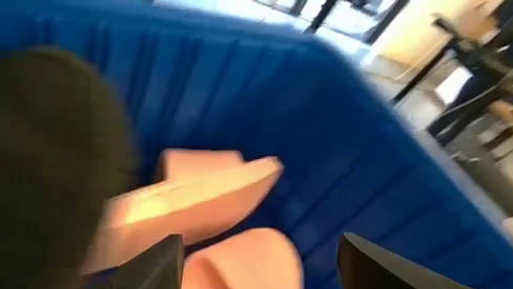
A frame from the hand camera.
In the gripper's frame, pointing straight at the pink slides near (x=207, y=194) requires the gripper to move down.
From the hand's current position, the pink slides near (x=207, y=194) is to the left.
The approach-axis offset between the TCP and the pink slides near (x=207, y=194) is 0.141m.
